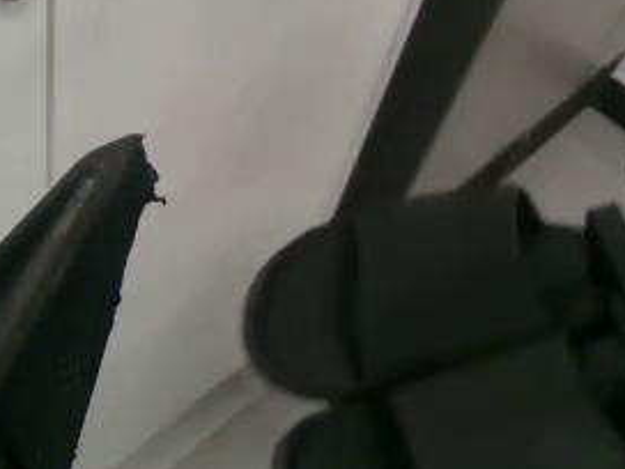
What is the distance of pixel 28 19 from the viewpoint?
0.287 metres

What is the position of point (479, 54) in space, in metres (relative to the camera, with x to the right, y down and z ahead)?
(0.164, -0.178, 0.712)

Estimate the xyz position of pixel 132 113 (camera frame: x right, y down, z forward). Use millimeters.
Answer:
(-89, -61, 378)

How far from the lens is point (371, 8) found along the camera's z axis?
1.570 feet

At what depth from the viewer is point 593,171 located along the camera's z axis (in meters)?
1.347

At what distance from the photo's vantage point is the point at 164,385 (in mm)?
684

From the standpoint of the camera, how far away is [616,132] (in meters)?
1.442

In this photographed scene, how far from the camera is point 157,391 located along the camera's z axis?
0.678 m

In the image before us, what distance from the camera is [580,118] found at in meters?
1.433

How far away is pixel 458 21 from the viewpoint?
1.995 ft

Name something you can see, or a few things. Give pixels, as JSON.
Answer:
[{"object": "black slippers", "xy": [403, 306]}]
